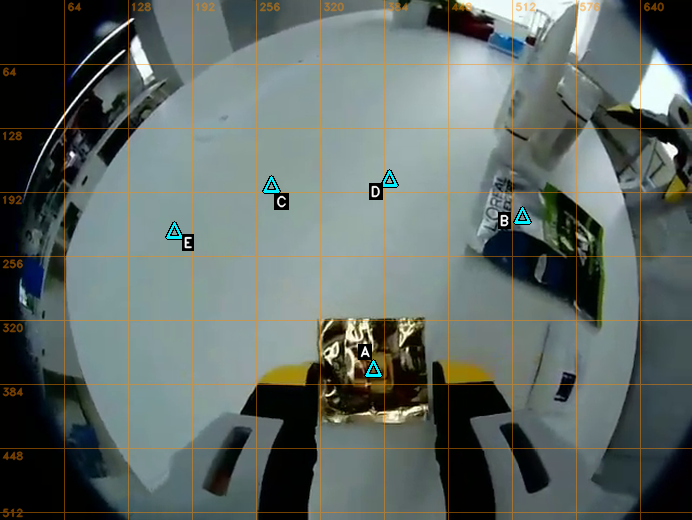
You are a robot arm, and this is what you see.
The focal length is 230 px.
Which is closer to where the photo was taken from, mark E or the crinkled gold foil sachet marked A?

crinkled gold foil sachet marked A

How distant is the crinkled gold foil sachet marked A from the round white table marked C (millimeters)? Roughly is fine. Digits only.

158

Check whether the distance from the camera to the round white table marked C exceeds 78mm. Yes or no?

yes

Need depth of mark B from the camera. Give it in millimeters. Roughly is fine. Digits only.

153

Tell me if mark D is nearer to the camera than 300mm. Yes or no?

yes

